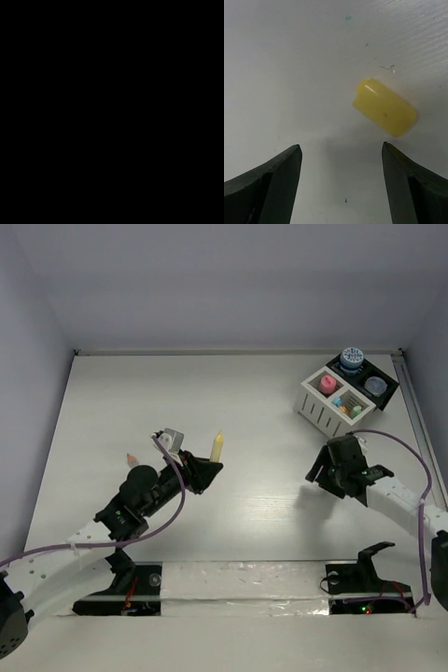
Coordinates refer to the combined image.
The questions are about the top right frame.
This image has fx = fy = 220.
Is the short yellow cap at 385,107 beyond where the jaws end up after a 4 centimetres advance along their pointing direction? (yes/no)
no
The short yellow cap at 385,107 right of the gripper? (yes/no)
yes
